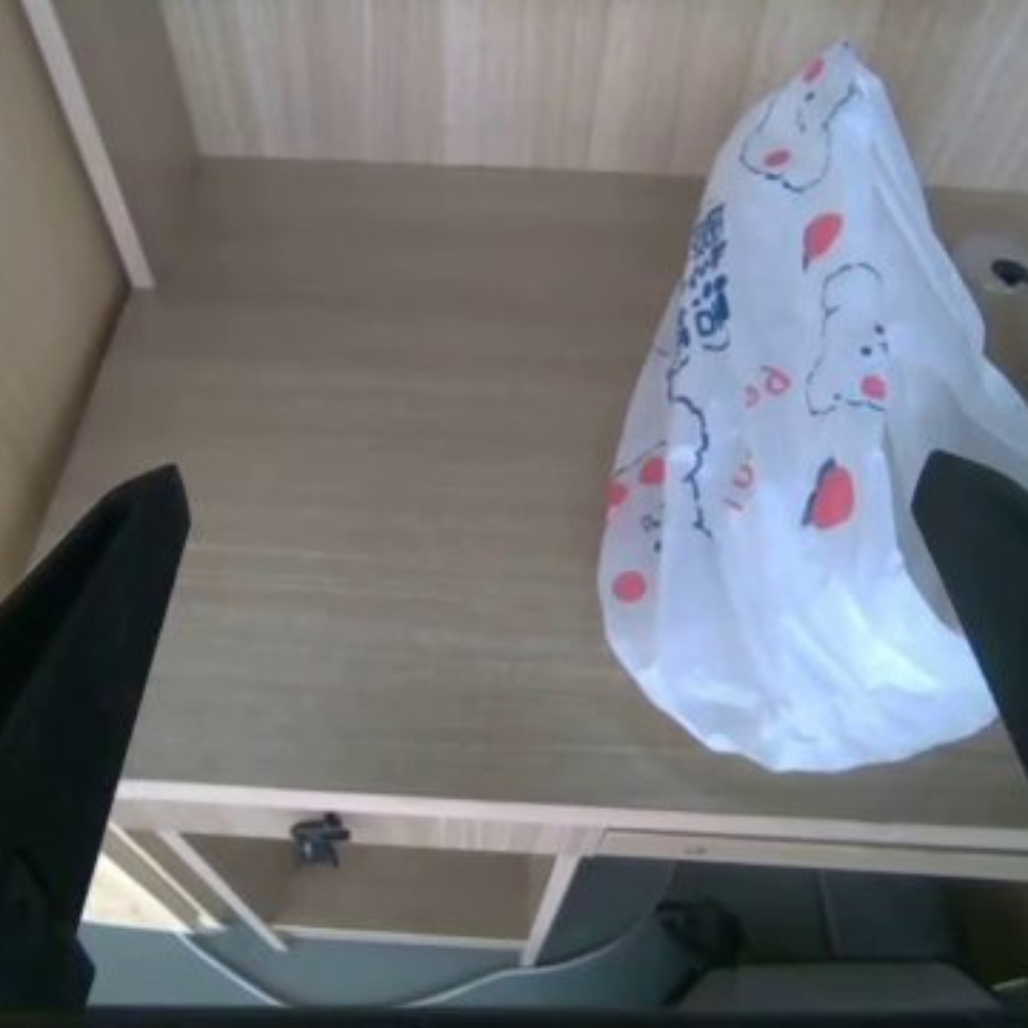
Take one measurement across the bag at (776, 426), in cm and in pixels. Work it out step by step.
Real size ≈ 27.4 cm
Edge pixels: (688, 249), (936, 745)
Size in the image = √((936 − 688)² + (745 − 249)²) = 555 px
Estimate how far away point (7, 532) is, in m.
0.52
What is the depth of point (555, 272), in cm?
63.8
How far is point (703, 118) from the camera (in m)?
0.65
